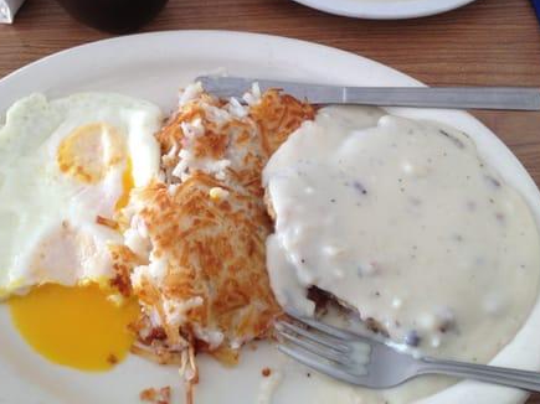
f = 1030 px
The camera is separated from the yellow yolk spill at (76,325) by 500 mm.
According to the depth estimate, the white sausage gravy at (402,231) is 508 mm from the camera.
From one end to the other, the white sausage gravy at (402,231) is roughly 148 mm.
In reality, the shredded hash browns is 72 mm wide.
